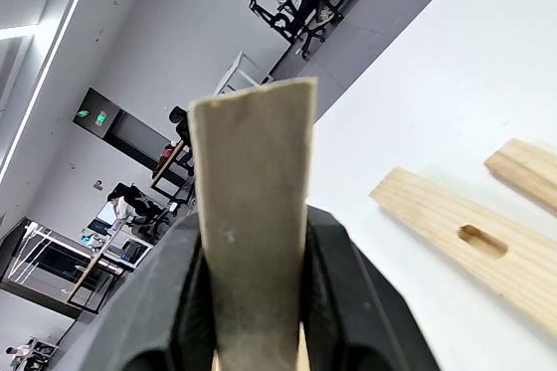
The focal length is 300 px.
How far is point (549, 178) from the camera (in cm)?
18.0
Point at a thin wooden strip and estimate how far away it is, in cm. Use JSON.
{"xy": [536, 274], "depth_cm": 15.5}
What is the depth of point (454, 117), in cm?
27.4
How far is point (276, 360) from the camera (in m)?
0.079
